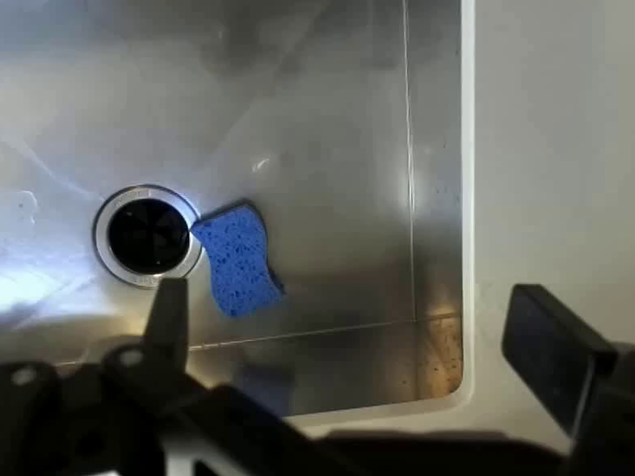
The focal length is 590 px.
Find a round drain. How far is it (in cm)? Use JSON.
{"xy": [149, 249], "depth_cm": 64.9}
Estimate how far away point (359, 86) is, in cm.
58.9
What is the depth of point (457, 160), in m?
0.46
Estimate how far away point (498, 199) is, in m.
0.46
